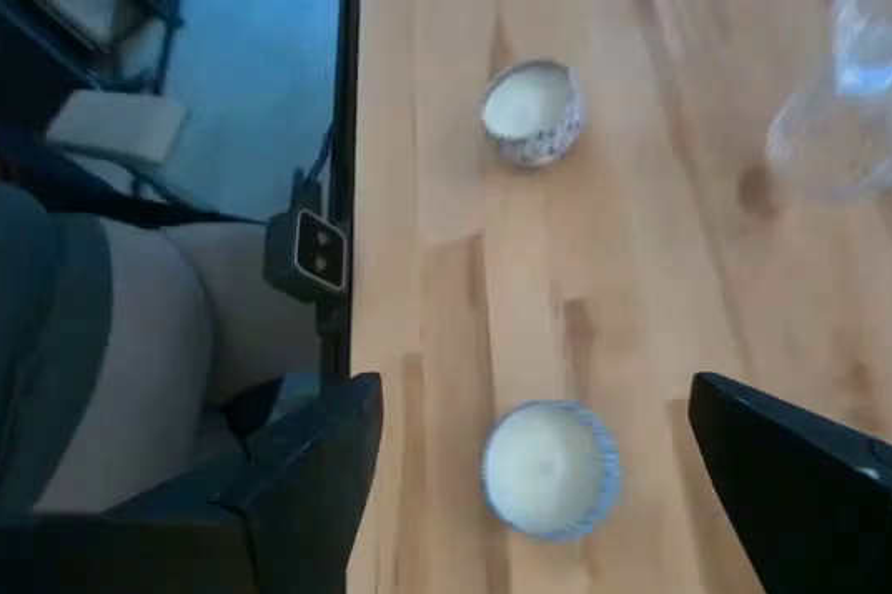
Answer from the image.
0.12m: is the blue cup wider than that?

no

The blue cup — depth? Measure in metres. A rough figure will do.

0.24

